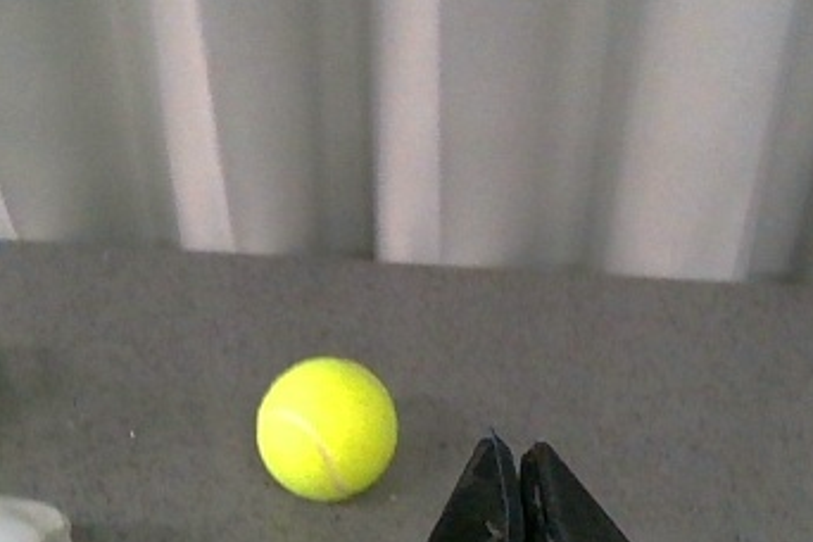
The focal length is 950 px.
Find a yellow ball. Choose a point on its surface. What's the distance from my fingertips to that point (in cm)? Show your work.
Where the fingertips would meet: at (491, 469), depth ≈ 10.0 cm
Yellow ball: at (329, 412), depth ≈ 43.6 cm
Ahead = object depth - fingertip depth = 43.6 - 10.0 = 33.6 cm
Right of the fingertips ≈ -4.8 cm
Down from the fingertips ≈ 4.9 cm
Total distance = sqrt(ahead^2 + right^2 + down^2) = sqrt(33.6^2 + (-4.8)^2 + 4.9^2) = 34.3 cm
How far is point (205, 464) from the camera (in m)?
0.49
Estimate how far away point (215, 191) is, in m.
0.64
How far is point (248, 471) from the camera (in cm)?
48.2
